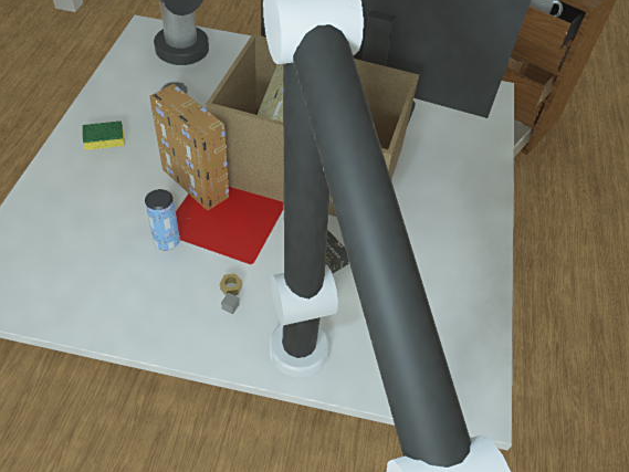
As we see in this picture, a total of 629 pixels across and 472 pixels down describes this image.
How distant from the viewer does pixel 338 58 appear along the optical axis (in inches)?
25.09

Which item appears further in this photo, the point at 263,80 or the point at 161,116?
the point at 263,80

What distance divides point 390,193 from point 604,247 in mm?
1861

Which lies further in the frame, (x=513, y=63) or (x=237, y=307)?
(x=513, y=63)

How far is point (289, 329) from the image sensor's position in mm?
1053

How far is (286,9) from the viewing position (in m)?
0.634

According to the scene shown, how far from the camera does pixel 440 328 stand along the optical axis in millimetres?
1210

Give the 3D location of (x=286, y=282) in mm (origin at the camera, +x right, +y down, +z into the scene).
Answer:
(-43, 71, 964)

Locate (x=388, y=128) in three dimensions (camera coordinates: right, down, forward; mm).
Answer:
(173, -250, 1465)

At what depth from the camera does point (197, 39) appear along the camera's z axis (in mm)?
1681

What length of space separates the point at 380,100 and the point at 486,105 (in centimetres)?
25.6

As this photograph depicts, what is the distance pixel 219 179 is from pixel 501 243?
0.619 metres

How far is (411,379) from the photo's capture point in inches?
21.92

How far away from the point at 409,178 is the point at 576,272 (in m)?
0.984

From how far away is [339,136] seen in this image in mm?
616

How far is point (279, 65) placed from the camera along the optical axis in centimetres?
132.5

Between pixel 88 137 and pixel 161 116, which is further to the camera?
pixel 88 137
